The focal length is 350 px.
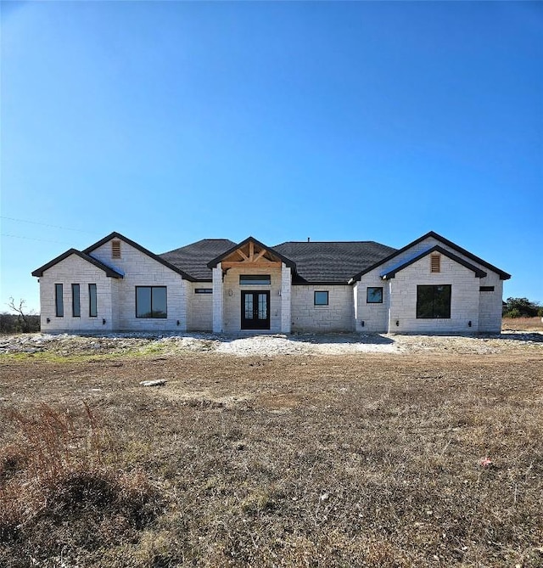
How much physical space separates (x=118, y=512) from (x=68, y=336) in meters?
15.9

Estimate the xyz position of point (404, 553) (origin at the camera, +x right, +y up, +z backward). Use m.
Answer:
(0.93, -1.88, -2.46)

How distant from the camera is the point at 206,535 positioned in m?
2.67

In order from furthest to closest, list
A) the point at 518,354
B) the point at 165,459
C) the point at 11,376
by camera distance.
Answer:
1. the point at 518,354
2. the point at 11,376
3. the point at 165,459

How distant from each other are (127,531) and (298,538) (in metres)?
1.32

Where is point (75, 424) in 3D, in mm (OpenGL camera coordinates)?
(-2744, -1976, -4945)

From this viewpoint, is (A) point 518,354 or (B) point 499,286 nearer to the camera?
(A) point 518,354

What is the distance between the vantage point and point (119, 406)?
5.88 meters

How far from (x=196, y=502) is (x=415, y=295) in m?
17.4

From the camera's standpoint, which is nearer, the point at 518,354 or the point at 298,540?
the point at 298,540

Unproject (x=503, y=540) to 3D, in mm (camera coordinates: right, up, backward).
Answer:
(1713, -1891, -2602)

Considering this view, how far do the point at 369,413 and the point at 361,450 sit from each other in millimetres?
1454

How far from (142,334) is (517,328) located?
74.4 feet

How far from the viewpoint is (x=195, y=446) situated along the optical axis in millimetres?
4227

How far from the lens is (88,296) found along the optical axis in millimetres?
18453

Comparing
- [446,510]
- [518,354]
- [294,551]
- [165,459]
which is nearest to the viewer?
[294,551]

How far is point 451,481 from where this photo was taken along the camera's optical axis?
340cm

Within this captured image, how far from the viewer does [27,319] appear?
25438mm

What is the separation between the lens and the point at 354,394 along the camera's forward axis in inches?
263

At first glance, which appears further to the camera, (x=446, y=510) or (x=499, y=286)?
(x=499, y=286)

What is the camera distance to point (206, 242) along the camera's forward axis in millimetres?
25094

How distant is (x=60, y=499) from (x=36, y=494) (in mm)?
207

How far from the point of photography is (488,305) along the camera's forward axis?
19125mm
